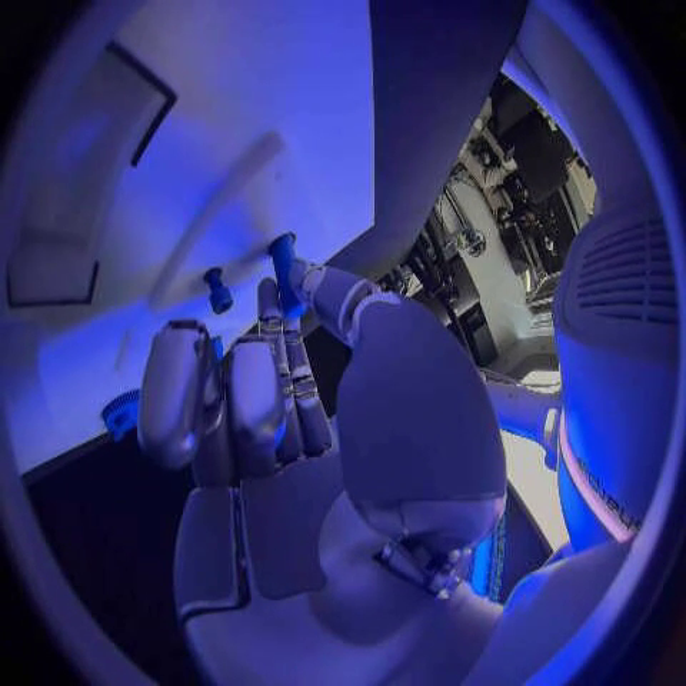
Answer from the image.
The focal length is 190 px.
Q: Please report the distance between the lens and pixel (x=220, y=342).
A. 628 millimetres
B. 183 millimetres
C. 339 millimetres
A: B
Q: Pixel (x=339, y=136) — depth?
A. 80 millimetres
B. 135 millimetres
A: A
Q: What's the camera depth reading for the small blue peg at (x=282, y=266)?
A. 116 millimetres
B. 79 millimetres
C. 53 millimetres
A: A
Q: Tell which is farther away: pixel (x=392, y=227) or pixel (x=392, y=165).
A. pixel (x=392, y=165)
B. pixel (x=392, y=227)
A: B
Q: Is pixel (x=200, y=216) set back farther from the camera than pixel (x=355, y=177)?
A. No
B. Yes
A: A
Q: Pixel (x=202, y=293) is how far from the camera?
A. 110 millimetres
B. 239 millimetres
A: A
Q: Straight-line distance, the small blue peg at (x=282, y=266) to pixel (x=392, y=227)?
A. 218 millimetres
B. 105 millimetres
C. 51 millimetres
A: A
